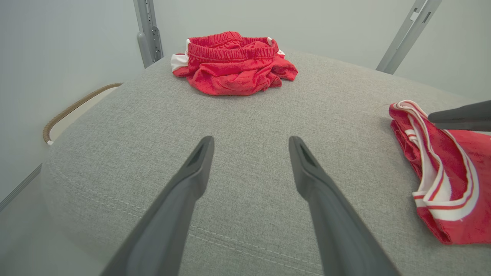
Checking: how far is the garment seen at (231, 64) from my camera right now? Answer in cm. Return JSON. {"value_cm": 27.3}
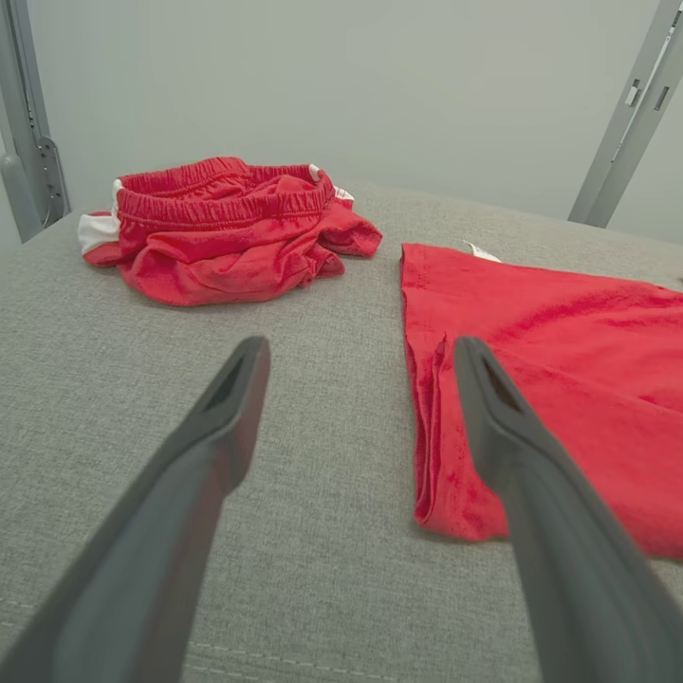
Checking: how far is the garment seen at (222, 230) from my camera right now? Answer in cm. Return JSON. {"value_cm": 29.5}
